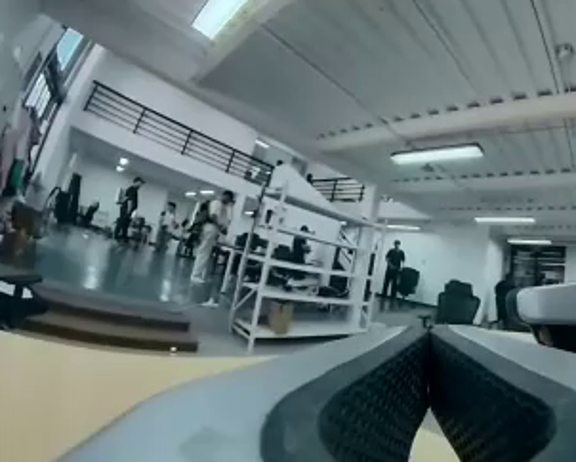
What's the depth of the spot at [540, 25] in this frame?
1.1 m
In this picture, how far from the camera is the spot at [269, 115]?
3.9 m
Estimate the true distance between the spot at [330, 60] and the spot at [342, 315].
3.9 m
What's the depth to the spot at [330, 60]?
2.4 m
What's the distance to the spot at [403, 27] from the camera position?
1.7 m
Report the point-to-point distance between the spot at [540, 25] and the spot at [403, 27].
1.0 m
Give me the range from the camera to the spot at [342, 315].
4.9 m
